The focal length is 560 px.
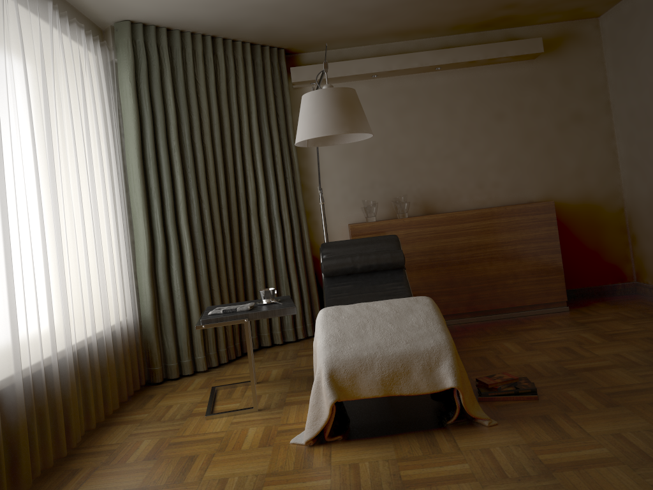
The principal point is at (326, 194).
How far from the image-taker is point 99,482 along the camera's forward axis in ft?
7.68

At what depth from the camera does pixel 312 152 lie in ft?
16.6

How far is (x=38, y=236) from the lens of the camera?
2608mm

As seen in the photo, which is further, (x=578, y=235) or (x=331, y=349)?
(x=578, y=235)

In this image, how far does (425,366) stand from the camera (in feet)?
8.04

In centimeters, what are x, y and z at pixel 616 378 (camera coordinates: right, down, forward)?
(147, 93, 286)

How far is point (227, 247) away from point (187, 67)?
4.49 feet

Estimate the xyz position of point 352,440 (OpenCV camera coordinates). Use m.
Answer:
(0.11, 1.08, 2.47)

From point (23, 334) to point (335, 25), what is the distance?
10.2 feet

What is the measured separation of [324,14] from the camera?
4172 mm

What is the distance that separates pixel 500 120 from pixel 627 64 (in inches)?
43.2

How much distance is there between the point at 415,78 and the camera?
5.07 meters

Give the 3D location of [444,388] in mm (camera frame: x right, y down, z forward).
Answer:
(503, 829, 2410)

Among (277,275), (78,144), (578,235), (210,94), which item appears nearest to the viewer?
(78,144)

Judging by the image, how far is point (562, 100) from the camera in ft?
16.5

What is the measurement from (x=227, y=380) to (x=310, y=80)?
2540mm

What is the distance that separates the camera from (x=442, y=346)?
2.49 meters

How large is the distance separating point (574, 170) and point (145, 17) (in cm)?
377

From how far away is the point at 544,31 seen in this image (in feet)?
16.6

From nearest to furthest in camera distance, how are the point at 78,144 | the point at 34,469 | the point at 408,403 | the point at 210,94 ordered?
the point at 34,469
the point at 408,403
the point at 78,144
the point at 210,94

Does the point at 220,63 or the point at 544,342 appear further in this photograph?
the point at 220,63

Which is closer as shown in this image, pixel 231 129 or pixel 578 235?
pixel 231 129

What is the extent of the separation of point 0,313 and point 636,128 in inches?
185
